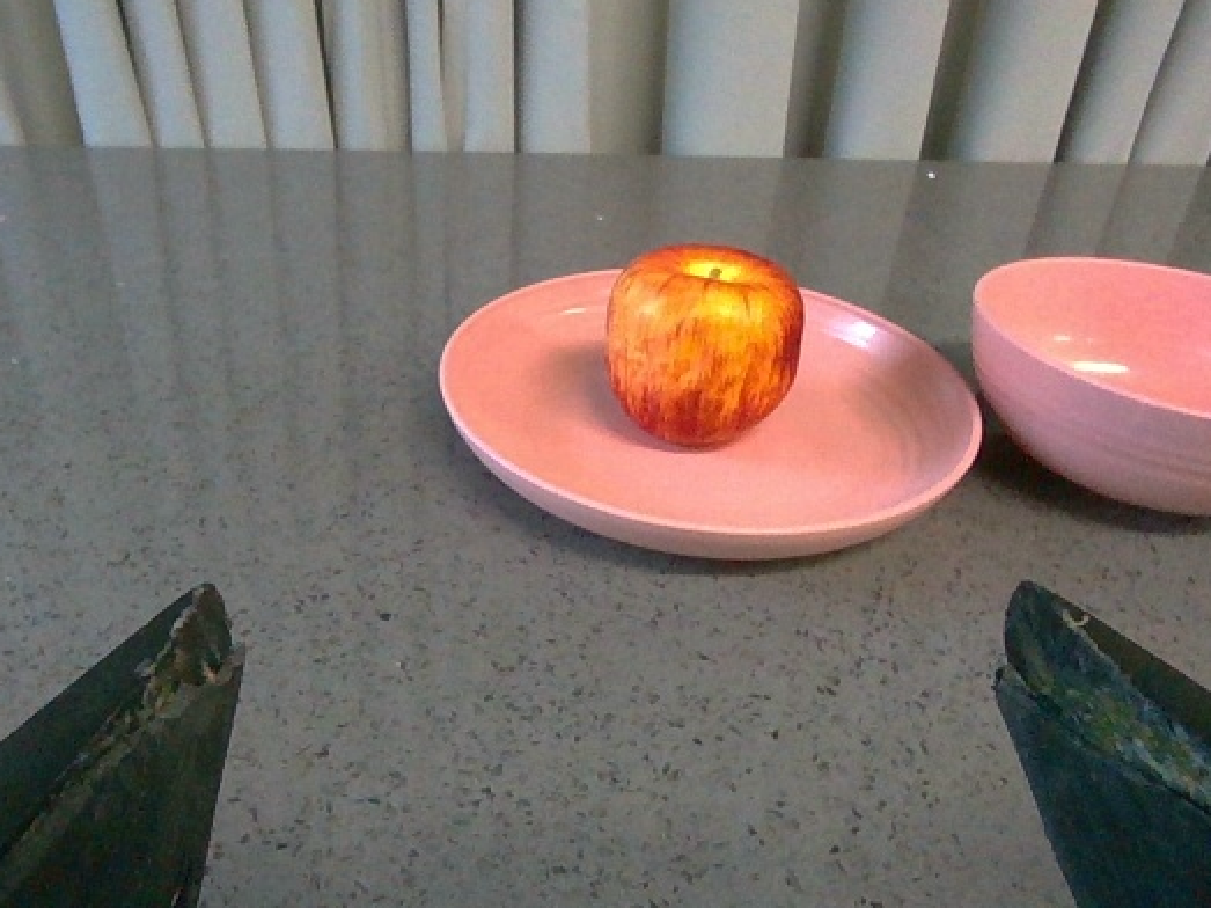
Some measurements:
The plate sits 14.5 in from the camera.
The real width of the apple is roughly 2.6 in.
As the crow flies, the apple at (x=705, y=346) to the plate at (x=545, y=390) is 3.3 in.
